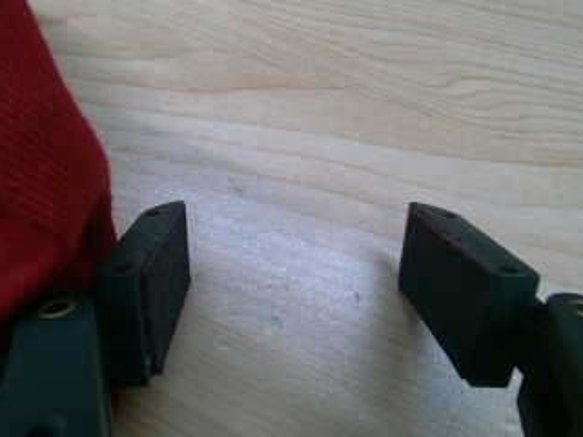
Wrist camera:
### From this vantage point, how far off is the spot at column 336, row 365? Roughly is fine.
About 4 inches

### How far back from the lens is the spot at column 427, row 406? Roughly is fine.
About 4 inches

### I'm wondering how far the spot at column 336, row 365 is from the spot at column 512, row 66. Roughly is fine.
About 5 inches

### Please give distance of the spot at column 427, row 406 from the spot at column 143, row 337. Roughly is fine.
About 3 inches

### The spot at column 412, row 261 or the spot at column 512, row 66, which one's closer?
The spot at column 412, row 261

